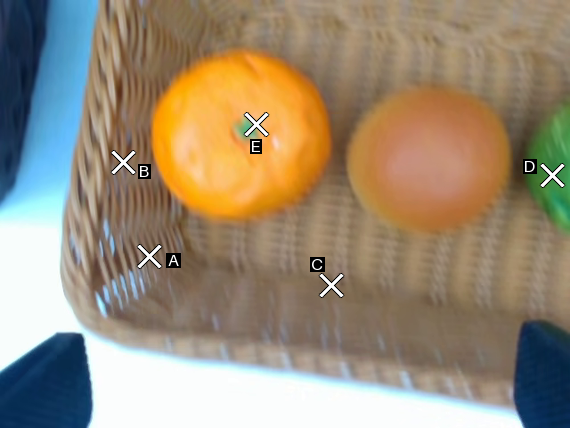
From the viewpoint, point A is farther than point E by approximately 3.7 cm.
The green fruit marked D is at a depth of 22.0 cm.
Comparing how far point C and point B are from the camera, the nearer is point B.
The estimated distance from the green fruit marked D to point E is 12.1 cm.
